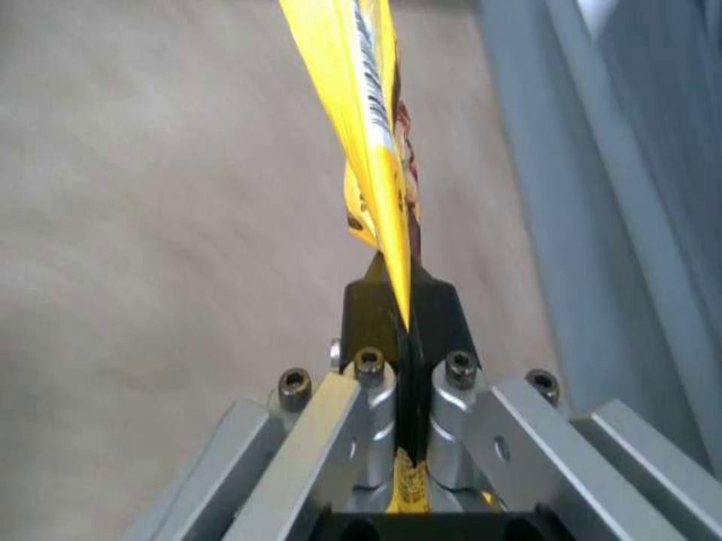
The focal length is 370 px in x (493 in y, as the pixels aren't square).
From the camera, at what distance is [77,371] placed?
0.450m

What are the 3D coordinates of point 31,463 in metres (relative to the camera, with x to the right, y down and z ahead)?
(-0.365, 0.162, 0.407)

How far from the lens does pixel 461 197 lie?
0.602 m

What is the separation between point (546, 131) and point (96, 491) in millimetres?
677

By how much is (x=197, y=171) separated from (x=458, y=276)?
429 millimetres

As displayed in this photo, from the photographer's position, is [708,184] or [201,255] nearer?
[708,184]

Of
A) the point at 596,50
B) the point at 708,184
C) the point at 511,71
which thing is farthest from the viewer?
the point at 511,71

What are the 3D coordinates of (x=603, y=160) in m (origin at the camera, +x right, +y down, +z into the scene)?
(0.286, -0.096, 0.423)

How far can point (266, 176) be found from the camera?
0.595m

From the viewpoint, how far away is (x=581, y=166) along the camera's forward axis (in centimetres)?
46.6

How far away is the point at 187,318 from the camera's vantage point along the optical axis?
488 millimetres

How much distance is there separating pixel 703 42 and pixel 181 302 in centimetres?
59.4

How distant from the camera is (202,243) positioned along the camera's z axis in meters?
0.537

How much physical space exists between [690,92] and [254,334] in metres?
0.492

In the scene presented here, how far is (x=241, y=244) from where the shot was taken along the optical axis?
1.771 ft

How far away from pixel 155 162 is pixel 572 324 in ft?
2.149

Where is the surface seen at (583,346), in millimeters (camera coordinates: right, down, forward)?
(291, 75, 470)

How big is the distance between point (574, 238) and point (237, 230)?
18.69 inches

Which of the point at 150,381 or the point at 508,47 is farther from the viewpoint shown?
the point at 508,47

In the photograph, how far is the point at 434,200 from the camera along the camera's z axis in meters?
0.598

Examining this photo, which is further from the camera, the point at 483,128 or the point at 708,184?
the point at 483,128

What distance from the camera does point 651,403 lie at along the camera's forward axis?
0.365m

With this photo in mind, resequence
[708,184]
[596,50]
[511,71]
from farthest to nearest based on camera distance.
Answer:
1. [511,71]
2. [596,50]
3. [708,184]
